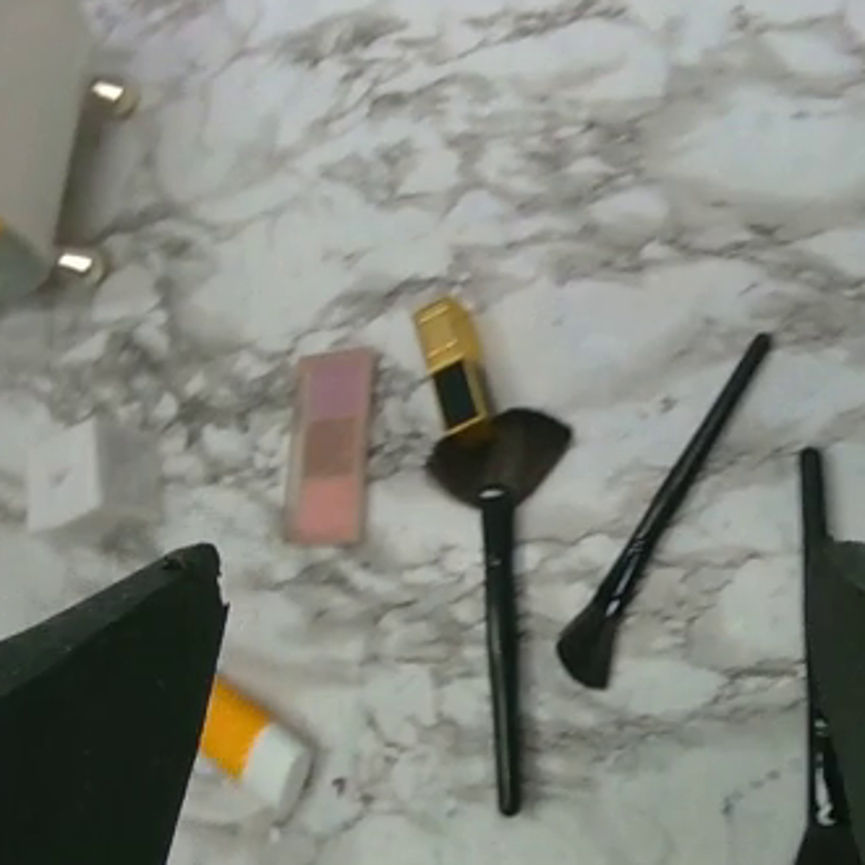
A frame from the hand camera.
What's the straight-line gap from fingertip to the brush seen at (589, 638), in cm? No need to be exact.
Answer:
32cm
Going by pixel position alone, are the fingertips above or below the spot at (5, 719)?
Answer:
above
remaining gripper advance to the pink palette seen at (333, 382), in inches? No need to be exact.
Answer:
12in
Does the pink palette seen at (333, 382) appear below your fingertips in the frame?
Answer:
no
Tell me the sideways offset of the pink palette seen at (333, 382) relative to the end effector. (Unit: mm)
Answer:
left 115mm
